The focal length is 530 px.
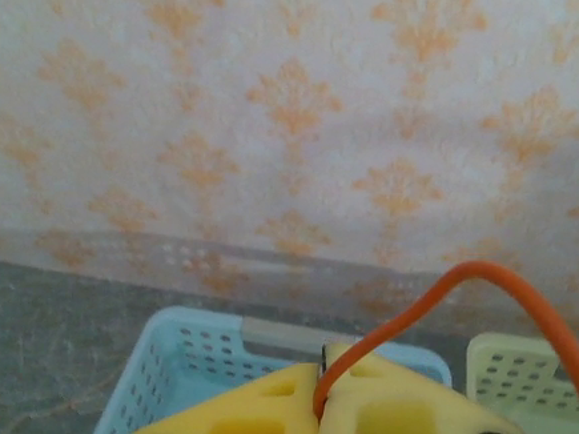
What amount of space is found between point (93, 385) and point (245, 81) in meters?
0.278

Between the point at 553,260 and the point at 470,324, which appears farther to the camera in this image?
the point at 470,324

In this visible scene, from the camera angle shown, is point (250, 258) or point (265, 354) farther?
point (250, 258)

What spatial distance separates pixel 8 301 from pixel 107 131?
0.221 metres

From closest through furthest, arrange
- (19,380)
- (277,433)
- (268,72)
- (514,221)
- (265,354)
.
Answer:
(277,433)
(268,72)
(514,221)
(265,354)
(19,380)

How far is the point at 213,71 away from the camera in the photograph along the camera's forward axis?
12.38 inches

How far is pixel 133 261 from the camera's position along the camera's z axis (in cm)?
47.6

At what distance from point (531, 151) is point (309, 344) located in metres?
0.191

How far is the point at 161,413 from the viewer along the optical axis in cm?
40.1

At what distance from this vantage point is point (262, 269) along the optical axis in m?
0.446

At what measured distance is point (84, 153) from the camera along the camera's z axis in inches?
15.37

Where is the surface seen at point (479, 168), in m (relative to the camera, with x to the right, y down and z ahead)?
(0.121, -0.031, 0.326)

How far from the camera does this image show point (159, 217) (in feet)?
1.397

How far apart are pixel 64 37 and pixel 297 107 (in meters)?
0.149

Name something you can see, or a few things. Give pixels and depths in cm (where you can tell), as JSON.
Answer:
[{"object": "orange cable", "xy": [521, 293]}, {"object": "blue basket", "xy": [194, 345], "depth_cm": 39.3}, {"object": "back wall", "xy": [296, 61], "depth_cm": 29.8}]

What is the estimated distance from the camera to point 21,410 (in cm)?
42.1

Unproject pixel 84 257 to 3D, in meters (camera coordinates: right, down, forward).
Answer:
(-0.186, 0.037, 0.488)

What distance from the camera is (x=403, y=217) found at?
37.0cm
